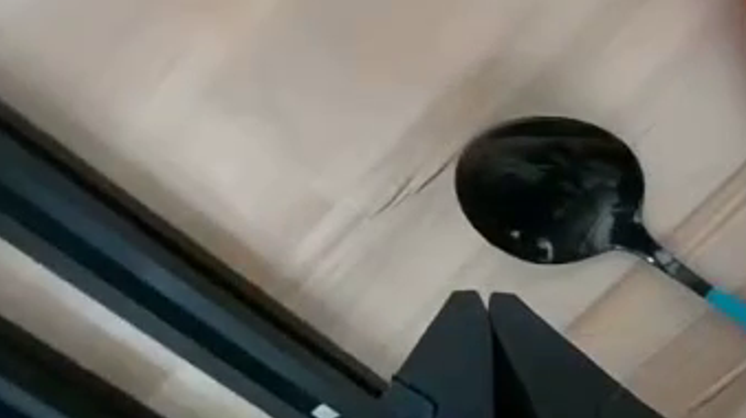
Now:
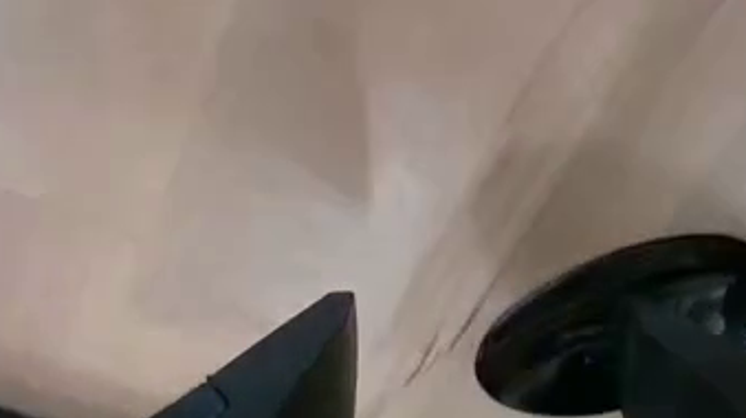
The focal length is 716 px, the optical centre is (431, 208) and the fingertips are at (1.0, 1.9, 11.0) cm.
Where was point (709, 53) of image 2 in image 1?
[639, 27]
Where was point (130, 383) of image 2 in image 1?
[173, 156]
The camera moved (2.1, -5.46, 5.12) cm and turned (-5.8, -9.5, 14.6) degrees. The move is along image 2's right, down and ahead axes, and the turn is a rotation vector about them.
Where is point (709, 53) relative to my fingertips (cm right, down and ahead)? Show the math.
In image 1: (639, 27)
Lens distortion: small
Without the rotation = (639, 27) rotated by (5.8, 9.5, -14.6) degrees = (716, -133)
Shift in y = -133 - 53 = -186 px
Pixels from centre = -133 - 208 = -341 px
Depth = (focal length × move down - pixels from centre × move ahead) / shift = (716 × (-5.46) - (-341) × 5.12) / (-186) = (-3909.36 - (-1745.92)) / (-186) = -2163.44 / (-186) = 11.6 cm
Right of the camera = (x - centre x) × depth / focal length = (709 - 431) × 11.6 / 716 = 4.5 cm
Down from the camera = (y - centre y) × depth / focal length = (53 - 208) × 11.6 / 716 = -2.5 cm
Offset = (right, down, depth) - fingertips = (4.5, -2.5, 11.6) - (1.0, 1.9, 11.0) = (3.5, -4.4, 0.6) cm
Between the fingers? no
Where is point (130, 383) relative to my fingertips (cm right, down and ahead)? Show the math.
In image 1: (173, 156)
Lens distortion: small
Without the rotation = (173, 156) rotated by (5.8, 9.5, -14.6) degrees = (285, 137)
Shift in y = 137 - 383 = -246 px
Pixels from centre = 137 - 208 = -71 px
Depth = (focal length × move down - pixels from centre × move ahead) / shift = (716 × (-5.46) - (-71) × 5.12) / (-246) = (-3909.36 - (-363.52)) / (-246) = -3545.84 / (-246) = 14.4 cm
Right of the camera = (x - centre x) × depth / focal length = (130 - 431) × 14.4 / 716 = -6.1 cm
Down from the camera = (y - centre y) × depth / focal length = (383 - 208) × 14.4 / 716 = 3.5 cm
Offset = (right, down, depth) - fingertips = (-6.1, 3.5, 14.4) - (1.0, 1.9, 11.0) = (-7.1, 1.6, 3.4) cm
Between the fingers? no
